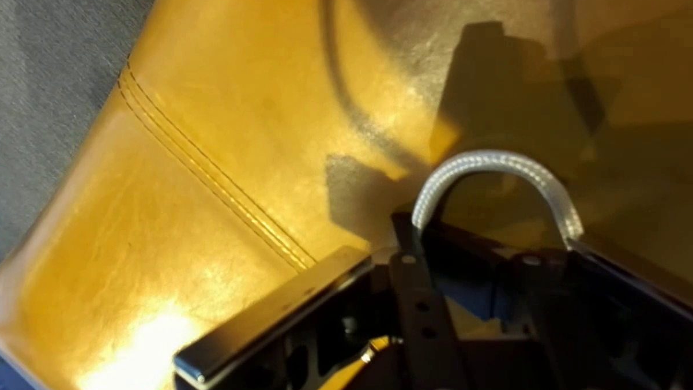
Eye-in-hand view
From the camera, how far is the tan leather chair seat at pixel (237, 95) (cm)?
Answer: 16.9 cm
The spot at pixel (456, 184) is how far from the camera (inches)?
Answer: 6.0 in
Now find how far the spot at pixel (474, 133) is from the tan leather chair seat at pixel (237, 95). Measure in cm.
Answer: 9.3 cm
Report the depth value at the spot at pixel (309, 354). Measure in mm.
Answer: 107 mm
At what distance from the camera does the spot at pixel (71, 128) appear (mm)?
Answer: 1263 mm
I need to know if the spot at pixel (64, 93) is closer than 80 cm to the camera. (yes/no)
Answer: no
